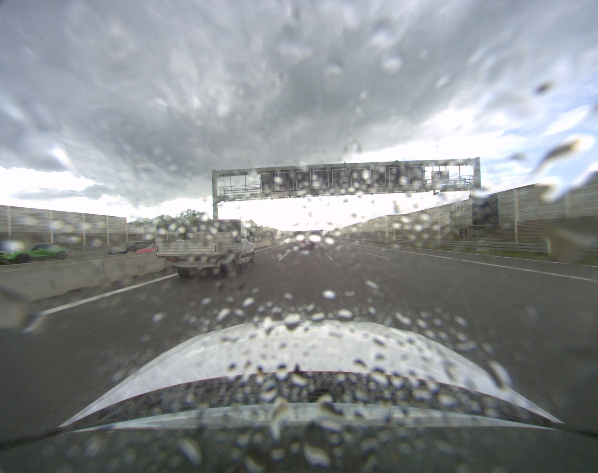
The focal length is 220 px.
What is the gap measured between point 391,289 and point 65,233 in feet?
146

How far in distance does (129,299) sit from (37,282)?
2389mm

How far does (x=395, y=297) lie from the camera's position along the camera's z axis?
17.9 ft

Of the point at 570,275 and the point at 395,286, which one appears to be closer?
the point at 395,286

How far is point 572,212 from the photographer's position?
53.9ft

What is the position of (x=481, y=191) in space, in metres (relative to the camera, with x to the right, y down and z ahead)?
(17.36, -4.21, 21.79)

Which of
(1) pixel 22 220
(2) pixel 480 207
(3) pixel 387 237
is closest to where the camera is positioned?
(2) pixel 480 207

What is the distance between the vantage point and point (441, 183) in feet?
73.0

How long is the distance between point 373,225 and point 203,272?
51.4 metres

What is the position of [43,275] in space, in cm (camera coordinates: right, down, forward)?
(-676, 104, 581)

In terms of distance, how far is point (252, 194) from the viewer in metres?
22.3

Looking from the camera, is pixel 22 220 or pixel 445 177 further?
pixel 22 220

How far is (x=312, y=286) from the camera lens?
21.9 ft

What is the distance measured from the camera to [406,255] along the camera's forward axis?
55.4 feet

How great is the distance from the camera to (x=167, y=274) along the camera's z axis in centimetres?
596

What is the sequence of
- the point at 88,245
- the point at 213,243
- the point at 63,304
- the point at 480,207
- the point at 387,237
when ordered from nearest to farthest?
the point at 63,304 < the point at 213,243 < the point at 480,207 < the point at 88,245 < the point at 387,237

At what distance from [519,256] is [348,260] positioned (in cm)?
1191

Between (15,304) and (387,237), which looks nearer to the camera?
(15,304)

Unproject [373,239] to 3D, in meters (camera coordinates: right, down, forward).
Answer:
(15.38, 0.89, 48.70)

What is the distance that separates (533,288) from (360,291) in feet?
15.4

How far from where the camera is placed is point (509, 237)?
847 inches

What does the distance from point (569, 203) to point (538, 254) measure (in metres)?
4.49

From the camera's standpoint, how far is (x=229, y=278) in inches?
327
